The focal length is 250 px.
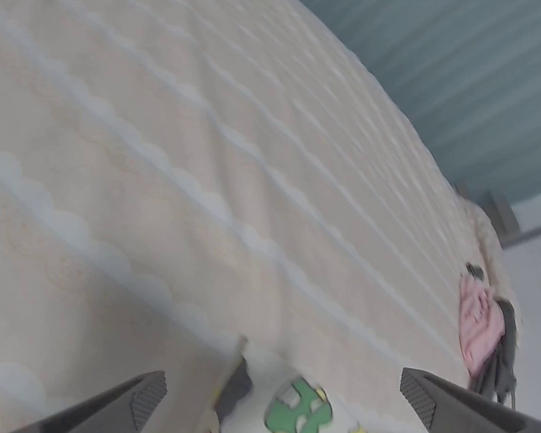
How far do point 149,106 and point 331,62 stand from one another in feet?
1.793

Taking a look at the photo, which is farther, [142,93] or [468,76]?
[468,76]

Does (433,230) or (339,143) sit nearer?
(339,143)

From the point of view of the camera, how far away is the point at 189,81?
0.738 feet

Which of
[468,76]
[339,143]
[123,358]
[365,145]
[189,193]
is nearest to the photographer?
[123,358]

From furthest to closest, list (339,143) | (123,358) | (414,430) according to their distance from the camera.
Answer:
(339,143), (414,430), (123,358)

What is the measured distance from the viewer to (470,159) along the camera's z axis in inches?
48.31

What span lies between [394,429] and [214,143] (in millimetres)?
338

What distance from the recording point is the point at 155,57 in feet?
0.702

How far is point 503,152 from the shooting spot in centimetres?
111.1

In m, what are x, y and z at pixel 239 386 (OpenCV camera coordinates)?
(-0.019, 0.095, 0.121)

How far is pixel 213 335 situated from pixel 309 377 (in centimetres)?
8.5

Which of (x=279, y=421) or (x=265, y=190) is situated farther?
(x=265, y=190)

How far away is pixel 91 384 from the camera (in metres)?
0.089

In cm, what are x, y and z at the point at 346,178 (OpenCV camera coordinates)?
(10.1, -5.2, 32.9)

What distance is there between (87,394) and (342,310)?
0.677 feet

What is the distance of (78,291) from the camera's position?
0.106 meters

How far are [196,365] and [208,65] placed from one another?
28.4cm

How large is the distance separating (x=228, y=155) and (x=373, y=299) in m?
0.213

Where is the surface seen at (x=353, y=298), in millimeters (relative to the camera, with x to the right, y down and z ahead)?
(84, 81, 234)

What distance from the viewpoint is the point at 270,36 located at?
0.410 m

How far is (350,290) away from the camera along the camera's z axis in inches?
9.27

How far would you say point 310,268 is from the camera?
21.4cm
